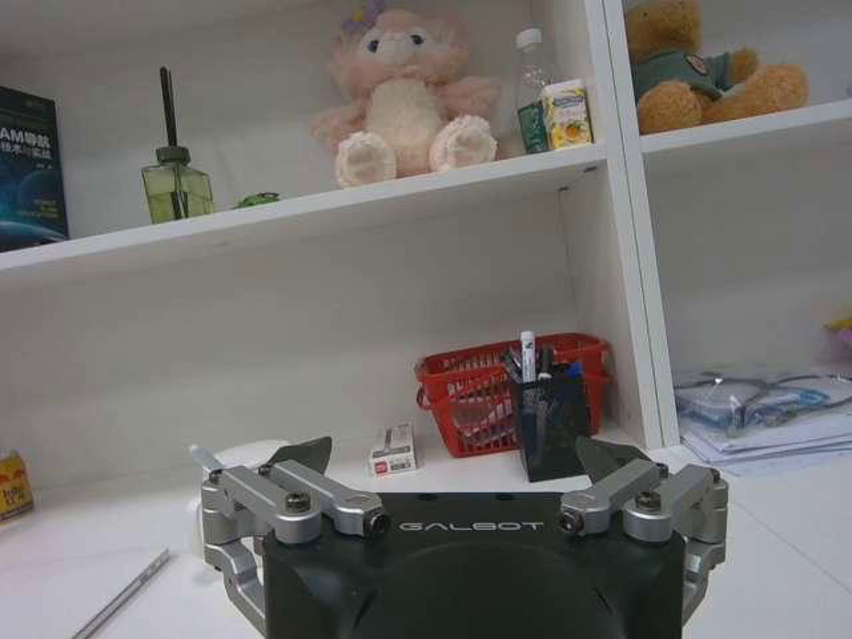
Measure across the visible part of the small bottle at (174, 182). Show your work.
True span ≈ 7.9 cm
Edge pixels: (146, 188), (207, 176)
Span in pixels = sqrt((207 - 146)^2 + (188 - 176)^2) = 62 px
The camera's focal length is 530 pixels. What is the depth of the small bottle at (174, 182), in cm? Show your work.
Distance from the camera = focal length * true span / span in pixels = 530 * 7.9 / 62 = 67.5 cm
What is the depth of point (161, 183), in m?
0.658
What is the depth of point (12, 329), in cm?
83.3
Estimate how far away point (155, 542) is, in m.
0.569
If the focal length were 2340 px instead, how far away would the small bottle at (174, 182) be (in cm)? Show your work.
Distance from the camera = focal length * true span / span in pixels = 2340 * 7.9 / 62 = 298.2 cm
